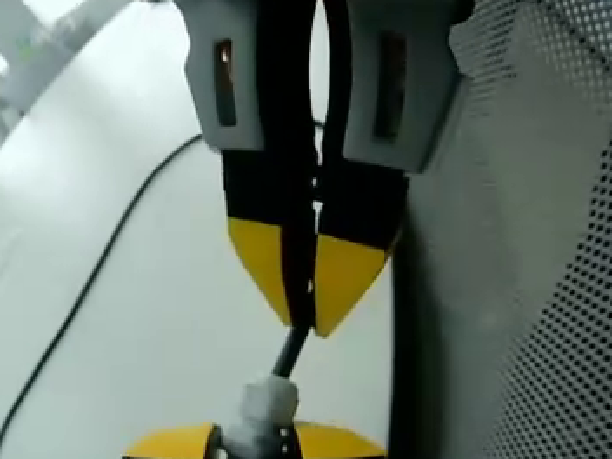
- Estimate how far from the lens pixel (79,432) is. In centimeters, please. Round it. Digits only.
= 24
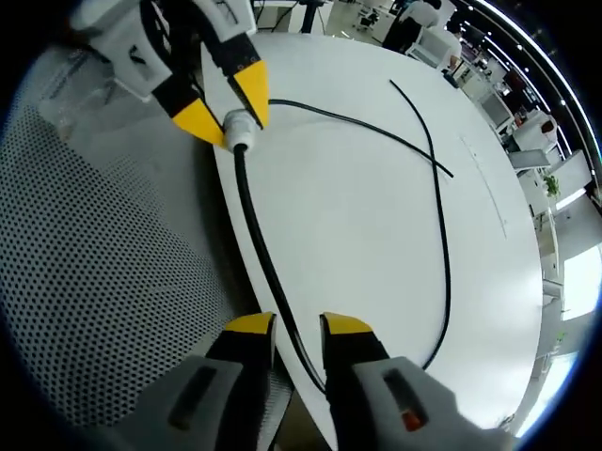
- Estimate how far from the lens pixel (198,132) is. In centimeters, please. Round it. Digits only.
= 10
